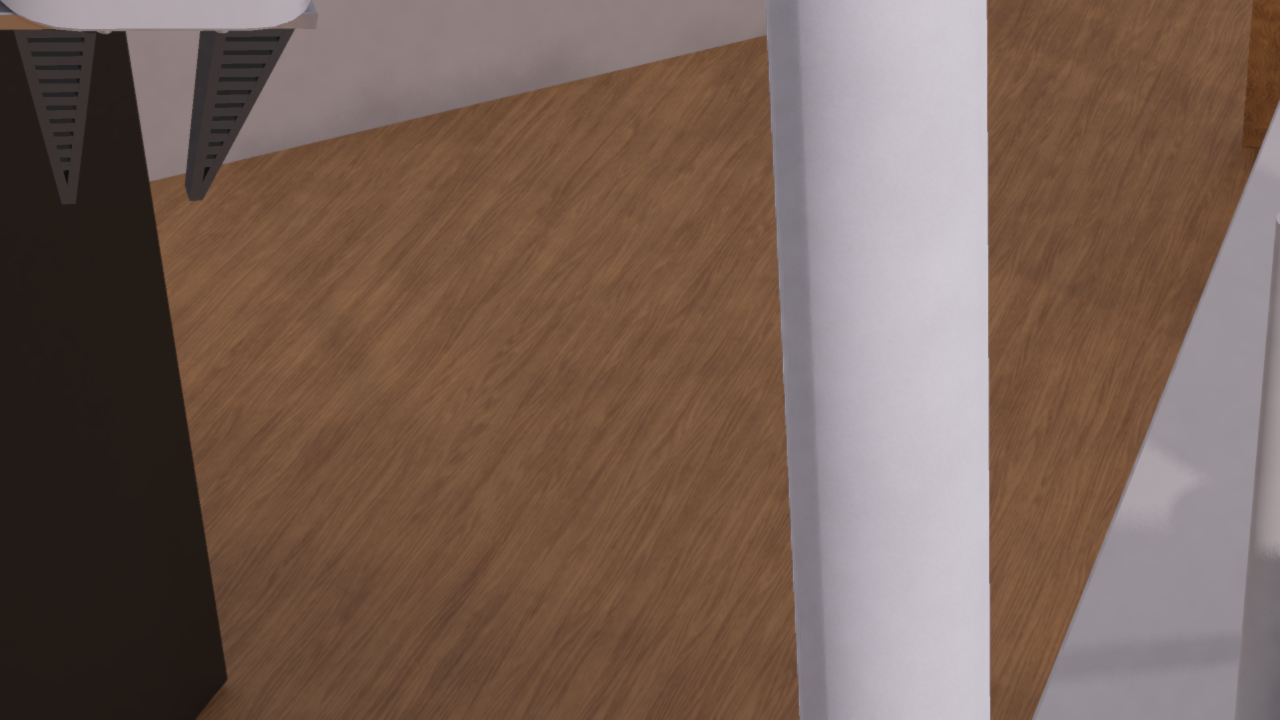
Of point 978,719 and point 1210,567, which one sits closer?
point 978,719

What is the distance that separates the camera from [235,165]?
3.704 m

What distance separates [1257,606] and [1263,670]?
3.1 cm

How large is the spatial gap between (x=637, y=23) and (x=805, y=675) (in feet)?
10.706

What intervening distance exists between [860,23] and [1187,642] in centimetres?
72.4

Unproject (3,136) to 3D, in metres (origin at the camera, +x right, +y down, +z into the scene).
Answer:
(-0.515, -0.181, 2.195)

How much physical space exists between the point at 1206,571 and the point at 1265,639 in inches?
7.00

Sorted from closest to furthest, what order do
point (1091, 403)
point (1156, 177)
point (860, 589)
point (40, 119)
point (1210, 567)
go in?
1. point (860, 589)
2. point (40, 119)
3. point (1210, 567)
4. point (1091, 403)
5. point (1156, 177)

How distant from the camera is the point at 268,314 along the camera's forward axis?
131.79 inches

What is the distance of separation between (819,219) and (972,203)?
3.4 centimetres

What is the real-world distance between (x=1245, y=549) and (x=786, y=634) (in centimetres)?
146.3

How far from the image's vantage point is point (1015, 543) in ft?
9.371

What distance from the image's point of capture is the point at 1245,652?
1.115 m

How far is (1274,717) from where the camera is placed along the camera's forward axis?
1126mm

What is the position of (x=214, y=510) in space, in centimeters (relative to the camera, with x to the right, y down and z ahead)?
(-46.7, 16.5, 298.1)

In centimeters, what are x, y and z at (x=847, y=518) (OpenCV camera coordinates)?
(4.8, 3.7, 63.4)

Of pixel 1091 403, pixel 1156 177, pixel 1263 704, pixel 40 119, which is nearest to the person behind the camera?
pixel 40 119

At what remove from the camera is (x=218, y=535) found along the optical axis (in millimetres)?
2939

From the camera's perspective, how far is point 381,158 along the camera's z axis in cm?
370.1

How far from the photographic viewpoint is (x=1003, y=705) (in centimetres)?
262.6

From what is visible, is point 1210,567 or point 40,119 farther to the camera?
point 1210,567

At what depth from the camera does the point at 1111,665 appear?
1.224 meters

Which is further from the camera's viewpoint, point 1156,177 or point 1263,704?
point 1156,177
